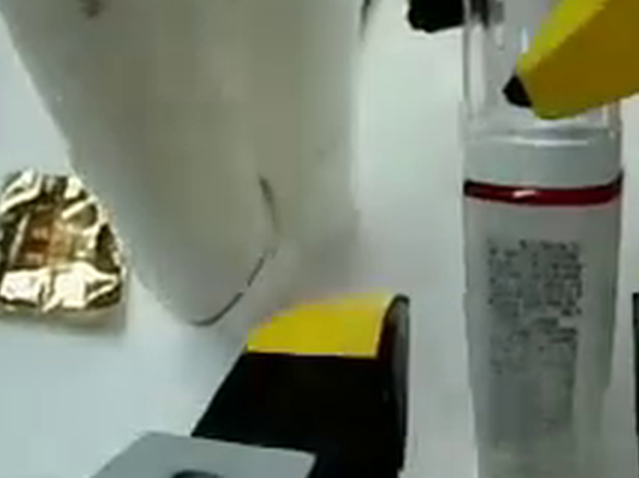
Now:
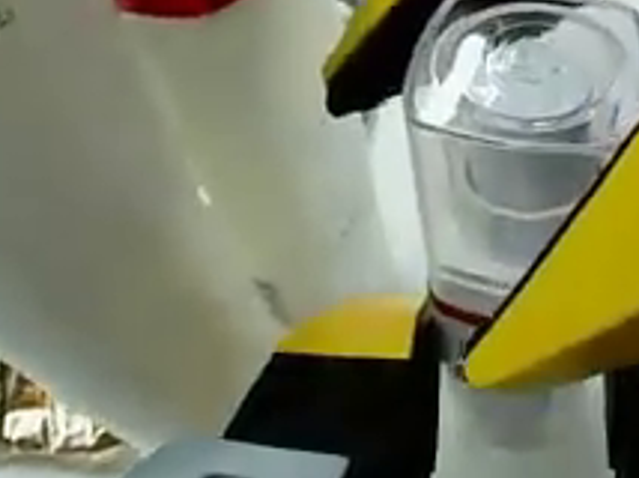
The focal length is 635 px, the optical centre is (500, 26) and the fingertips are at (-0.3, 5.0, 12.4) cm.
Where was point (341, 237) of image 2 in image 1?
[320, 155]
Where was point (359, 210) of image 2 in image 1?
[336, 138]
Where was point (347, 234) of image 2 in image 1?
[324, 154]
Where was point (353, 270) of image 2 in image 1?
[325, 187]
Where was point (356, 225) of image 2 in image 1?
[332, 149]
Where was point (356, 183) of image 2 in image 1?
[339, 116]
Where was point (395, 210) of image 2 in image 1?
[366, 140]
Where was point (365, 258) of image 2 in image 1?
[334, 178]
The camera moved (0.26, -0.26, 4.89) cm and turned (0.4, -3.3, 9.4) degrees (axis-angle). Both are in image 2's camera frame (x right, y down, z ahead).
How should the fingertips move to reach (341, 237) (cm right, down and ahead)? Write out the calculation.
In image 1: (320, 155)
Lens distortion: too large to triangulate
Depth by eye: about 13.3 cm
Right of the camera: about -3.5 cm
Down from the camera: about 4.7 cm
From the fingertips = (right, down, depth) - fingertips = (-3.5, 4.7, 13.3) - (-0.3, 5.0, 12.4) = (-3.2, -0.3, 0.9) cm
Between the fingers? maybe
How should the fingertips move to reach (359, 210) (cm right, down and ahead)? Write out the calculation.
In image 1: (336, 138)
Lens distortion: too large to triangulate
Depth by eye: about 14.0 cm
Right of the camera: about -3.2 cm
Down from the camera: about 4.3 cm
From the fingertips = (right, down, depth) - fingertips = (-3.2, 4.3, 14.0) - (-0.3, 5.0, 12.4) = (-2.9, -0.7, 1.6) cm
Between the fingers? no
